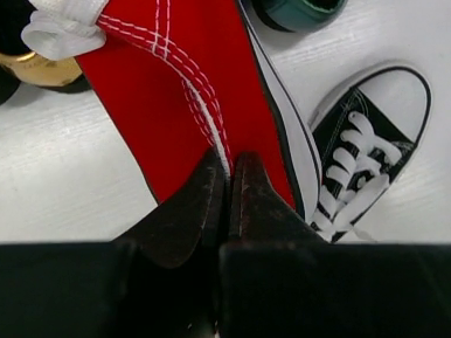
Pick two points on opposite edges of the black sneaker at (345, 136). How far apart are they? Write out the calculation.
True span: about 8.7 cm
Opposite edges: (314, 114), (397, 174)
Span in pixels = sqrt((397 - 314)^2 + (174 - 114)^2) = 102 px
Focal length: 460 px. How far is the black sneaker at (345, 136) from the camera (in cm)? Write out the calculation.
Distance = focal length * true span / span in pixels = 460 * 8.7 / 102 = 39.2 cm
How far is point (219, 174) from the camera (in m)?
0.12
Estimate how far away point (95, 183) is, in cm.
39.3
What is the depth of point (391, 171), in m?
0.39
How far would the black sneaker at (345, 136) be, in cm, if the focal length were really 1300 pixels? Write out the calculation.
Distance = focal length * true span / span in pixels = 1300 * 8.7 / 102 = 110.9 cm
